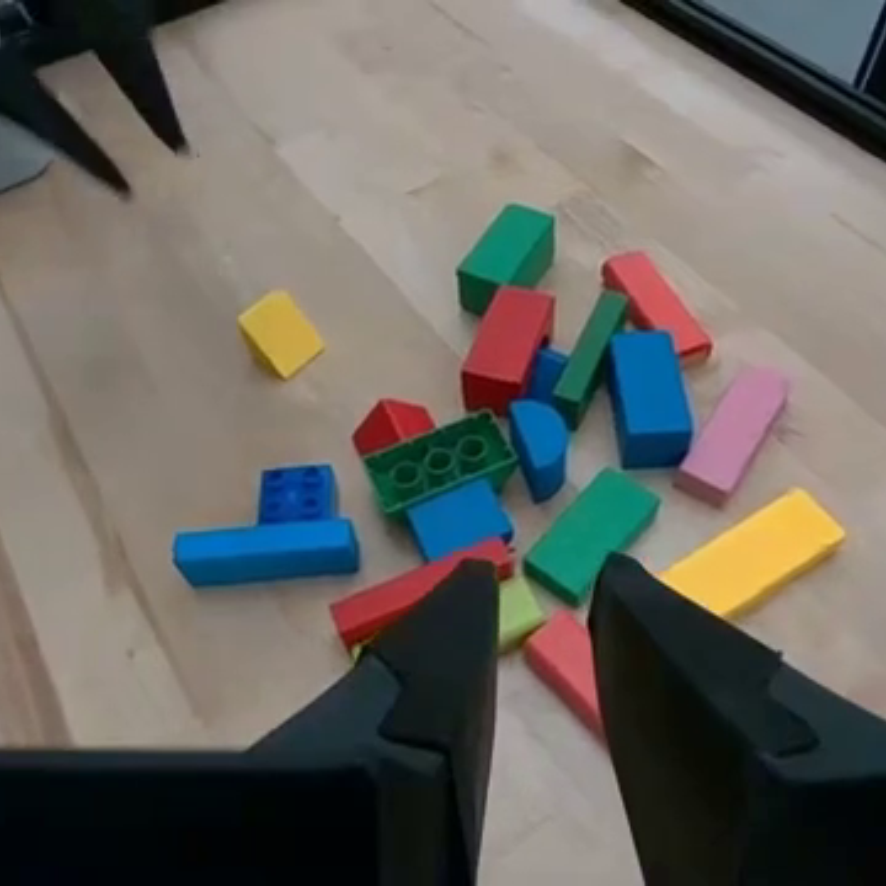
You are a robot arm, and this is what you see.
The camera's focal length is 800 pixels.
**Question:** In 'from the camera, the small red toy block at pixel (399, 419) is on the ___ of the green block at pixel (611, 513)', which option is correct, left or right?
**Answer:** left

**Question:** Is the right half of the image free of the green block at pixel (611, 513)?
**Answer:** no

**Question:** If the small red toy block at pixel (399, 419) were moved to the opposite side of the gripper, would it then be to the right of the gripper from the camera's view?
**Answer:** yes

